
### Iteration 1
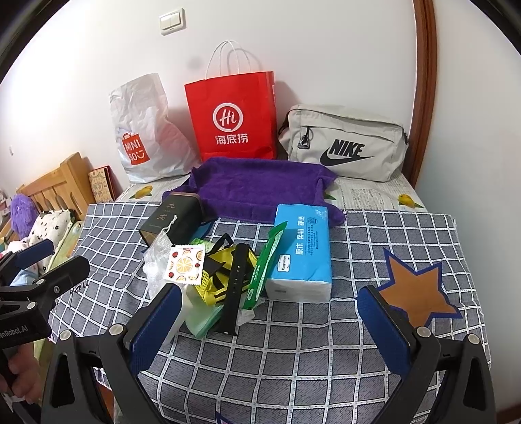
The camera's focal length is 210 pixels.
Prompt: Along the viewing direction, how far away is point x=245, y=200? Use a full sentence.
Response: The distance between the camera and point x=245, y=200 comes out to 47.7 cm.


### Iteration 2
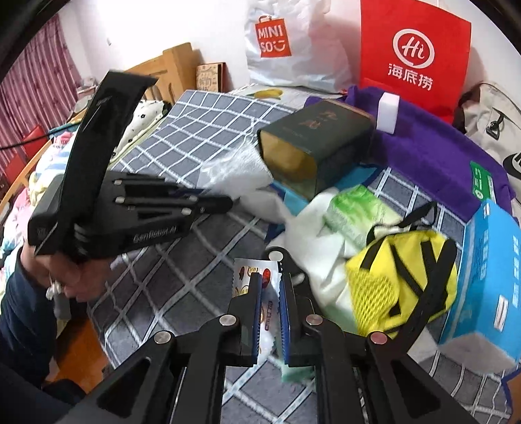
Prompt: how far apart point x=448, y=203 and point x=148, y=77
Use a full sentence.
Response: The direct distance between point x=448, y=203 and point x=148, y=77 works out to 30.6 cm.

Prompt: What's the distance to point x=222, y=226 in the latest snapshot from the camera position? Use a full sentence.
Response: Point x=222, y=226 in the latest snapshot sits 20.2 cm from the camera.

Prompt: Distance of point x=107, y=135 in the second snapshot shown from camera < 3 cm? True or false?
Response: false

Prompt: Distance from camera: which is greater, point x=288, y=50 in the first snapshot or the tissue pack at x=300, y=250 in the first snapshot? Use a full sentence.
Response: Of point x=288, y=50 in the first snapshot and the tissue pack at x=300, y=250 in the first snapshot, the more remote from the camera is point x=288, y=50 in the first snapshot.

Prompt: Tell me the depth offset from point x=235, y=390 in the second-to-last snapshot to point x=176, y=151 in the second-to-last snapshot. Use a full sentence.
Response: Compared with point x=235, y=390 in the second-to-last snapshot, point x=176, y=151 in the second-to-last snapshot is farther from the lens by 38.9 cm.

